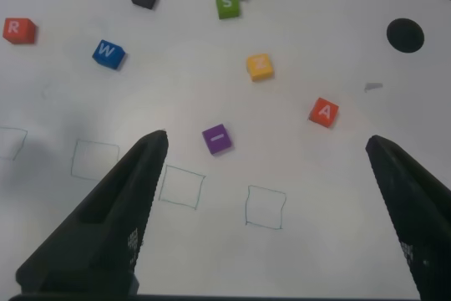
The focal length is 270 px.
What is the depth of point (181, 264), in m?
0.333
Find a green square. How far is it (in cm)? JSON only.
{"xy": [230, 12], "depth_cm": 38.9}
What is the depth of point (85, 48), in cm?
37.9
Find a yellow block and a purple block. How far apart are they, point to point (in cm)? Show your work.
Yellow block: pixel (258, 62), depth: about 37.3 cm
Purple block: pixel (215, 135), depth: about 35.0 cm
Difference in the image plane: about 11.6 cm
Depth difference = 37.3 - 35.0 = 2.3 cm
Distance = sqrt(difference in the image plane^2 + depth difference^2) = sqrt(11.6^2 + 2.3^2) = 11.8 cm
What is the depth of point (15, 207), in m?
0.334
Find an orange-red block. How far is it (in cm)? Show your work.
Location: (325, 109)
Opposite edges: (319, 123), (329, 102)
Apparent size = sqrt((329 - 319)^2 + (123 - 102)^2) = 23 px
Physical size: about 3.2 cm
Depth = focal length * physical size / apparent size = 270 * 3.2 / 23 = 37.6 cm
